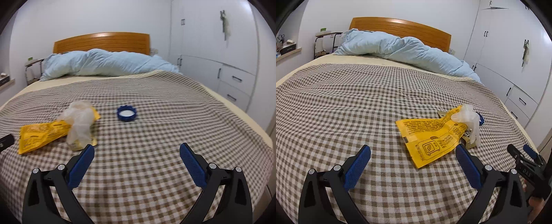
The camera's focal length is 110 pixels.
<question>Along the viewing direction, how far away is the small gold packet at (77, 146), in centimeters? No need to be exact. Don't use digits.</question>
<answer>seventeen centimetres</answer>
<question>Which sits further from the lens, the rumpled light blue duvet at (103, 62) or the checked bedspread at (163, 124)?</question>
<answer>the rumpled light blue duvet</answer>
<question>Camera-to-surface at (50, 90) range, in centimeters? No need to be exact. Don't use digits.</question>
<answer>forty-eight centimetres</answer>
